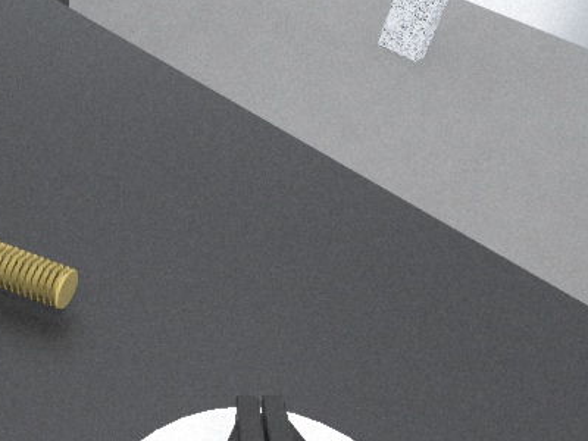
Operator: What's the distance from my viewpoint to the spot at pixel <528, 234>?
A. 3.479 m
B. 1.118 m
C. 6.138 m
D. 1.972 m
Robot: D
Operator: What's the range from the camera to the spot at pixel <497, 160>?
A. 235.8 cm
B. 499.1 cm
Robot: A
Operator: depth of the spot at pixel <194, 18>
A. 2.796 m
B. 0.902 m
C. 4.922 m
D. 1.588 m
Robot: A
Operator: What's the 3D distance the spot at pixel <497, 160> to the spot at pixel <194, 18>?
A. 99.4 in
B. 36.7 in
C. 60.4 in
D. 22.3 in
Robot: C
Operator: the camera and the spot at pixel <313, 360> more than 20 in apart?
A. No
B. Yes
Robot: A
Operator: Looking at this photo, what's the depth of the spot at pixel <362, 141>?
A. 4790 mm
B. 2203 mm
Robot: B
